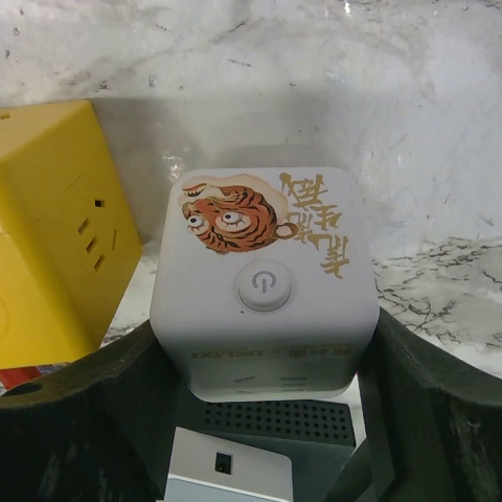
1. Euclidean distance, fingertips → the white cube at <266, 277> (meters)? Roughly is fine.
0.05m
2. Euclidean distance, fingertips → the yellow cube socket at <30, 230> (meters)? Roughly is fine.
0.08m
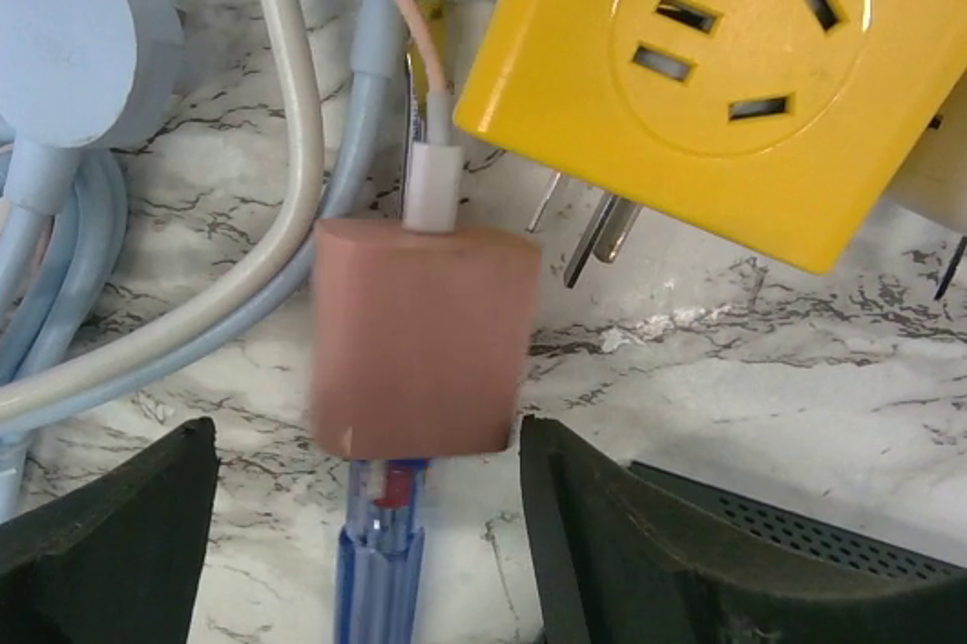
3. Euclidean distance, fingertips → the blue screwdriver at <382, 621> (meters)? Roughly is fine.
0.06m
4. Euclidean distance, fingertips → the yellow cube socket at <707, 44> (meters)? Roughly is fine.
0.09m
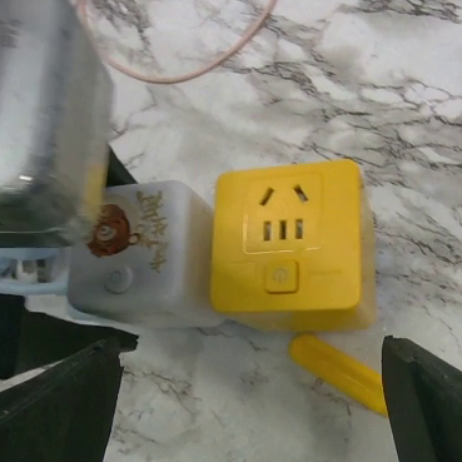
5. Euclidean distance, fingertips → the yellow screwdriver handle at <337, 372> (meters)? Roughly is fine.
0.11m
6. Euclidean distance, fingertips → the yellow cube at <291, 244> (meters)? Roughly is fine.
0.05m
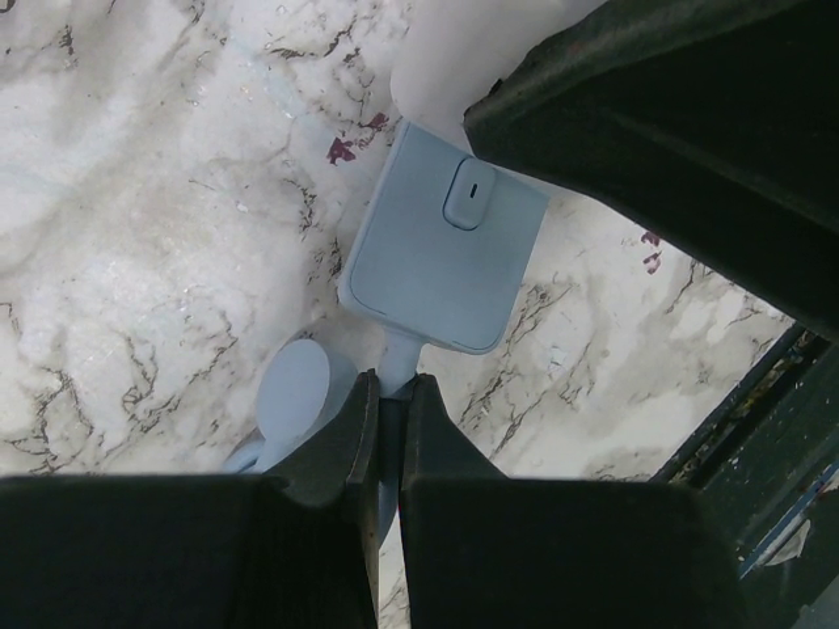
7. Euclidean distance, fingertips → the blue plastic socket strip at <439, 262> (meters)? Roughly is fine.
0.04m
